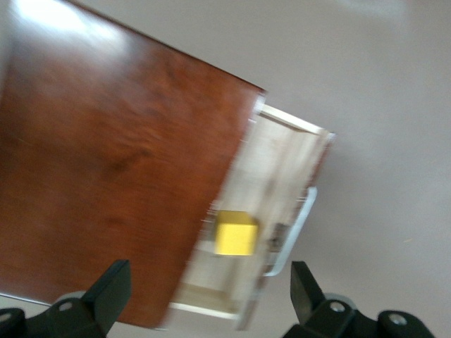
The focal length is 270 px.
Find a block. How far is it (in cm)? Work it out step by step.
Position in the image: (235, 234)
Endpoints: (235, 255), (237, 211)
Span in the image = sqrt((237 - 235)^2 + (255 - 211)^2) = 44 px
Physical span: about 6.7 cm
Depth = focal length * physical span / span in the image = 270 * 6.7 / 44 = 41.1 cm
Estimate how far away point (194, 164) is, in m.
0.32
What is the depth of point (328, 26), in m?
0.50
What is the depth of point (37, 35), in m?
0.27
